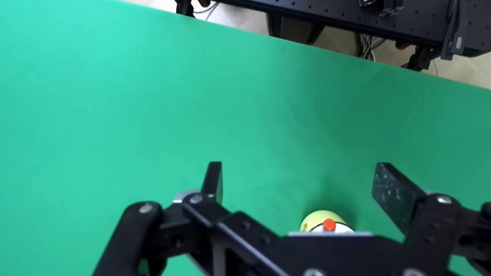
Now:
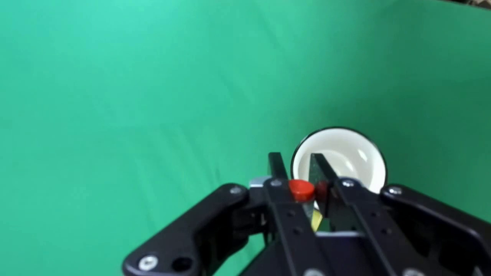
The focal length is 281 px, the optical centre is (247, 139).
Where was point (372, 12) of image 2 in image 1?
[352, 90]
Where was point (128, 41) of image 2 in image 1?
[146, 128]
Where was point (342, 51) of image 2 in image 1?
[329, 128]
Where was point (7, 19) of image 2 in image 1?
[24, 112]
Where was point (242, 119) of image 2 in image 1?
[256, 192]
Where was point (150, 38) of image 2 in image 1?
[165, 124]
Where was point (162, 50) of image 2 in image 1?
[178, 135]
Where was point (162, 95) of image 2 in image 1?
[188, 176]
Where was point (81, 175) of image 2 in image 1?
hidden
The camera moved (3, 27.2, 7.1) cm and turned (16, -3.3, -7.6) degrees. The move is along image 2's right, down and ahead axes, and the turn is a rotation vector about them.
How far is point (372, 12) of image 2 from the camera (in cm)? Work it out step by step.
Match in image 1: (352, 90)
Lens distortion: small
Corrected for the turn = (352, 90) rotated by (-16, 3.3, 7.6) degrees = (371, 184)
Parallax in y = 184 − 12 = 172 px
Pixels from centre = 184 − 139 = 45 px
Depth = (focal length × move down − pixels from centre × move ahead) ÷ parallax = (281 × 27.2 − 45 × 7.1) ÷ 172 = (7643.2 − 319.5) ÷ 172 = 7323.7 ÷ 172 = 42.6 cm
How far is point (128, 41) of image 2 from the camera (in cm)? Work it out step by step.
Match in image 1: (146, 128)
Lens distortion: small
Corrected for the turn = (146, 128) rotated by (-16, 3.3, 7.6) degrees = (159, 195)
Parallax in y = 195 − 41 = 154 px
Pixels from centre = 195 − 139 = 56 px
Depth = (focal length × move down − pixels from centre × move ahead) ÷ parallax = (281 × 27.2 − 56 × 7.1) ÷ 154 = (7643.2 − 397.6) ÷ 154 = 7245.6 ÷ 154 = 47.0 cm
